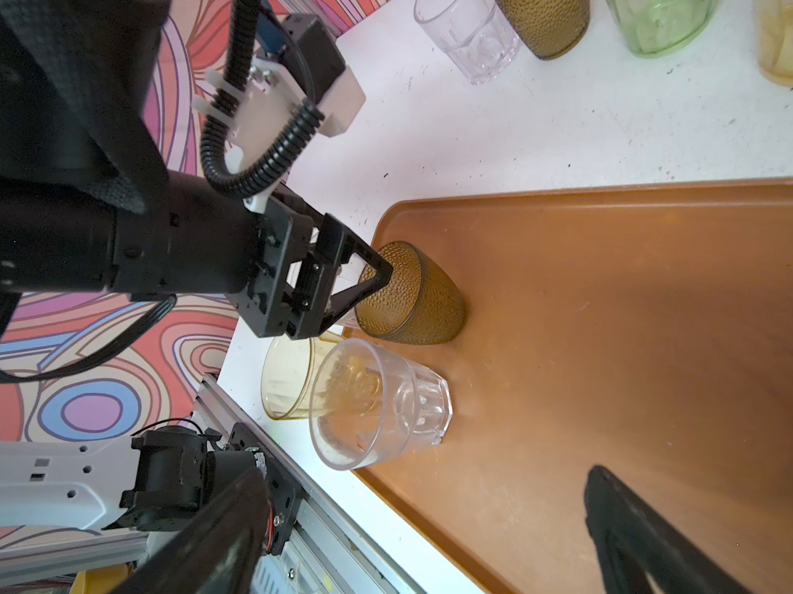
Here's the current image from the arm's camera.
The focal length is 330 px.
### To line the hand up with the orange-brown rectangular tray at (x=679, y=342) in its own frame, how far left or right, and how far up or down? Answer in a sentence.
Aligning the claw with the orange-brown rectangular tray at (x=679, y=342) in gripper coordinates takes 0.155 m to the right and 0.024 m down.

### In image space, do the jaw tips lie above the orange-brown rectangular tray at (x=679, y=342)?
No.

